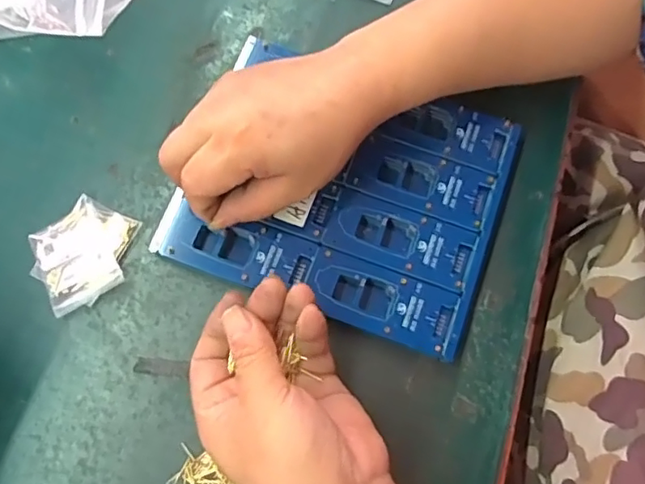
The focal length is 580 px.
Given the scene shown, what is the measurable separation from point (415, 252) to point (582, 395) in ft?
0.40

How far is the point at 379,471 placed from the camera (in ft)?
0.93

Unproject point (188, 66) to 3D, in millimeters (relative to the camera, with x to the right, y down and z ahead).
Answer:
(-94, -123, 409)

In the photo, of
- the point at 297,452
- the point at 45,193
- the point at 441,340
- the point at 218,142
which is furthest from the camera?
the point at 45,193

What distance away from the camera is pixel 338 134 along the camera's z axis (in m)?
0.31

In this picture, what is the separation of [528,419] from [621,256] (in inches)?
4.86

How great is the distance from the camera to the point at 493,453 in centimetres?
34.0

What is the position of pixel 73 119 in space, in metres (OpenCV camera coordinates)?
(-0.167, -0.082, 0.390)

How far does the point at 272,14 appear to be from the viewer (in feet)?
1.39

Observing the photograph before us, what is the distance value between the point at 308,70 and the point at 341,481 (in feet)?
0.70

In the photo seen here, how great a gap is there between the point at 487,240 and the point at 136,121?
0.24 meters

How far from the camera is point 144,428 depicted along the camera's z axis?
0.34m

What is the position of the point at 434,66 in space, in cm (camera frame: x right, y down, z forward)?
(6.3, -9.8, 32.6)

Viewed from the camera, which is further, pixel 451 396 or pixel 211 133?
pixel 451 396

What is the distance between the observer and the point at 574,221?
516 millimetres

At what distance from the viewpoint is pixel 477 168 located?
1.233 ft

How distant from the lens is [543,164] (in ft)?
1.28

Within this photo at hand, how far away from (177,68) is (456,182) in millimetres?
210

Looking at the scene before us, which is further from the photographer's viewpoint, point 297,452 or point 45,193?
point 45,193

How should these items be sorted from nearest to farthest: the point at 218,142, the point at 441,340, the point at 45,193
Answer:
the point at 218,142
the point at 441,340
the point at 45,193

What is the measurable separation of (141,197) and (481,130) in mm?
227

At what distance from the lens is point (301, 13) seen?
1.390ft

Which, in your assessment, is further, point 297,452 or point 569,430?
point 569,430
